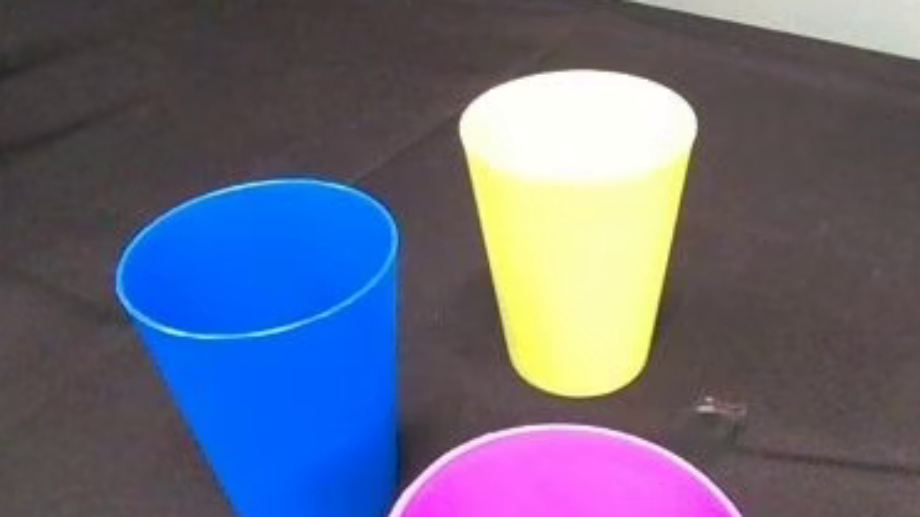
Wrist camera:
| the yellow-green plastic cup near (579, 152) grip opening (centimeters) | 5.3 |
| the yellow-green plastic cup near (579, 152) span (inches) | 3.7 |
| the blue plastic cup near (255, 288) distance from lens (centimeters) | 25.9 |
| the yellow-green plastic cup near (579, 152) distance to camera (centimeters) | 29.4 |
